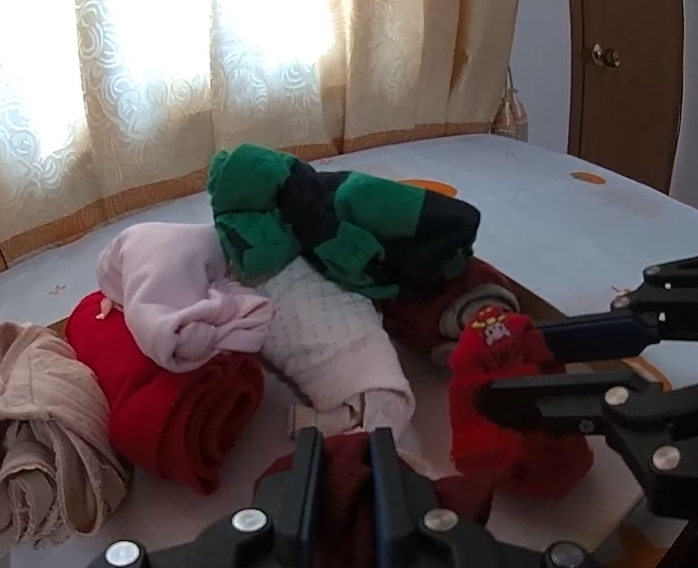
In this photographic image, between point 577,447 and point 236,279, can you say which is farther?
point 236,279

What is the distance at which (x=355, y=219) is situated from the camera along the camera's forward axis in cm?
16.7

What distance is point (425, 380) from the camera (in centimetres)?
18.2

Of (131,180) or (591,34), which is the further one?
(591,34)

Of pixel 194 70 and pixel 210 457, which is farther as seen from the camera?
pixel 194 70

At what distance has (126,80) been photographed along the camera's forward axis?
358 mm

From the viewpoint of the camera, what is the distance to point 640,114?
36.03 inches

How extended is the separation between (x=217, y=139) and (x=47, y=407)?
406 mm

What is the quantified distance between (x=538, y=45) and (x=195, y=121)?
653 mm

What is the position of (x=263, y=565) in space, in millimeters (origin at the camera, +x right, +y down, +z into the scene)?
(-16, 50, 61)

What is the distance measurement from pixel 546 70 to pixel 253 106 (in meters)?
0.606

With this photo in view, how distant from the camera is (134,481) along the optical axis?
0.142 meters

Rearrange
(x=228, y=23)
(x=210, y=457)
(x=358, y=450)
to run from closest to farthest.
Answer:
1. (x=358, y=450)
2. (x=210, y=457)
3. (x=228, y=23)

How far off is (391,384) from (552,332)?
0.199 ft

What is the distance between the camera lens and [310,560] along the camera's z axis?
0.214 feet

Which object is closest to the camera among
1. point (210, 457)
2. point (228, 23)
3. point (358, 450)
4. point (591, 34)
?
point (358, 450)

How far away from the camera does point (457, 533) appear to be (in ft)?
0.213

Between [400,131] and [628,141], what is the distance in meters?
0.830

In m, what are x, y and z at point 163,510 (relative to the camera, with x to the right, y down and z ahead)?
(-0.073, 0.085, 0.131)

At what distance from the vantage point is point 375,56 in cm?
48.2

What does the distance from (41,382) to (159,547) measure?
75 mm

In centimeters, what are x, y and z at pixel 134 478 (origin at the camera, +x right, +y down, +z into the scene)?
(-9.1, 7.9, 14.3)

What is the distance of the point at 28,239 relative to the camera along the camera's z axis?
379 mm
